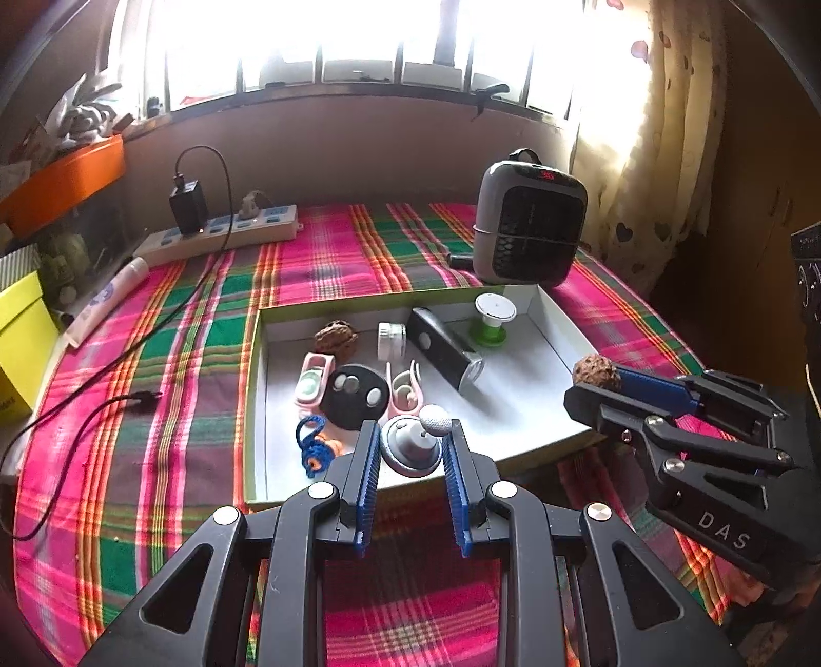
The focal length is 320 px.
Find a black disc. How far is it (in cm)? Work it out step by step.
Position in the image: (354, 396)
Edge pixels: (343, 429), (367, 366)
Apparent size = √((367 - 343)² + (429 - 366)²) = 67 px
Actual size ≈ 4.1 cm
Distance from the camera = focal length · actual size / apparent size = 320 · 4.1 / 67 = 19.6 cm
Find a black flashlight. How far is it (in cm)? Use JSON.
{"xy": [446, 346], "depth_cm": 21.6}
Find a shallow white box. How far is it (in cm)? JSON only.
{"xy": [556, 328], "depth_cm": 25.3}
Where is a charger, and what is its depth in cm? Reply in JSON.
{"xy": [188, 207], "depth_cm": 30.8}
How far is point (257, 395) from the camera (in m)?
0.18
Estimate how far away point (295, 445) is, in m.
0.18
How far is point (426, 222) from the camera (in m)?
0.45
